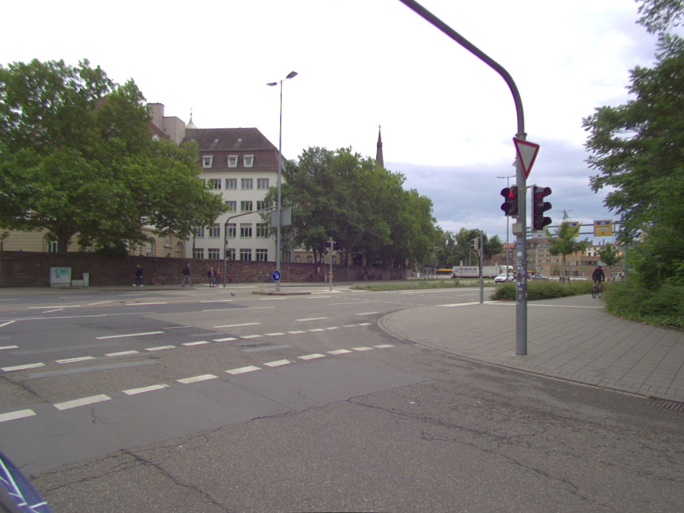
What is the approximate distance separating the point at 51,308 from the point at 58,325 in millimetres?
4336

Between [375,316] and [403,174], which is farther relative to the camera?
[403,174]

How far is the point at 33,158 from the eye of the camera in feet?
91.8

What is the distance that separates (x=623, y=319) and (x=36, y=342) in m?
13.4

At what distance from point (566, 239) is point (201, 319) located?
26869mm

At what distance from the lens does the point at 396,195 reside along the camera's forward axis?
2291 inches

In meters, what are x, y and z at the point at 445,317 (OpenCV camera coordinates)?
(3.09, 1.77, 12.77)

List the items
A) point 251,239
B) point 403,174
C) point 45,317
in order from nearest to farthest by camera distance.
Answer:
point 45,317 → point 251,239 → point 403,174

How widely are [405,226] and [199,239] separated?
29047mm

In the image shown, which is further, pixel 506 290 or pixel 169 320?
pixel 506 290

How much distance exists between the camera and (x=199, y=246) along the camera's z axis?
6028cm

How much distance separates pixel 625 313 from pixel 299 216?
39.4 m

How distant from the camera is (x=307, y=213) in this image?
1947 inches

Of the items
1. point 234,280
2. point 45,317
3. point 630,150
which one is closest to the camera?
point 45,317

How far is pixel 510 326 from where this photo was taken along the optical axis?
35.1ft

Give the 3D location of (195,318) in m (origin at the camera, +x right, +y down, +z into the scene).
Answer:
(-4.07, 1.66, 11.80)

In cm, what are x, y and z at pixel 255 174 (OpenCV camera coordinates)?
(-1206, -1115, 5981)

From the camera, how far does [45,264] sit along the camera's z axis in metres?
29.3

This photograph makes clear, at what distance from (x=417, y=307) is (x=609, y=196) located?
9.60 m

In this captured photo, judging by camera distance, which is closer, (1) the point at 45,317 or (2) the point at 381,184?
(1) the point at 45,317

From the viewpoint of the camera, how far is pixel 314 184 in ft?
169

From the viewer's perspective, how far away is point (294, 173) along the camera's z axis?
52221mm

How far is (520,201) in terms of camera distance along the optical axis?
26.7ft
